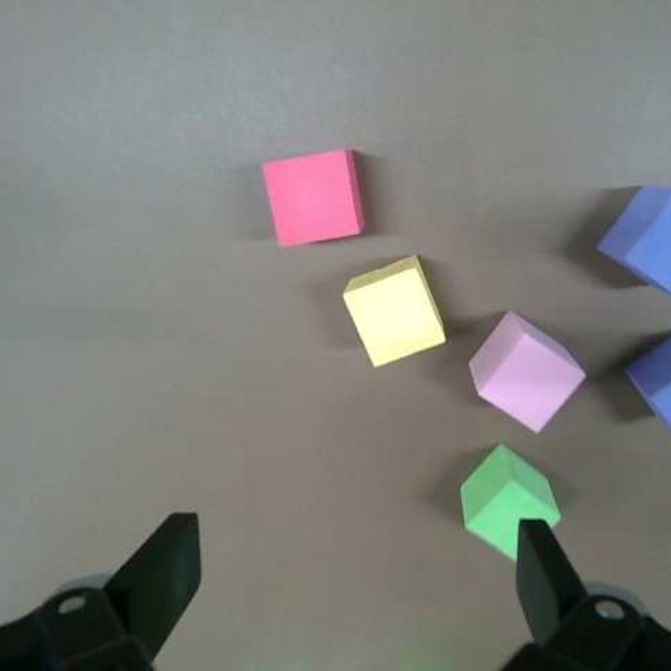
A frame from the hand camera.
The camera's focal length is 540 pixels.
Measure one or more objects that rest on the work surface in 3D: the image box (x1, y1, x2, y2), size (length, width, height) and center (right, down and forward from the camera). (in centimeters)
- light purple cube: [470, 312, 586, 432], [6.9, 6.6, 6.4], [15.4, 2.3, 43.5] cm

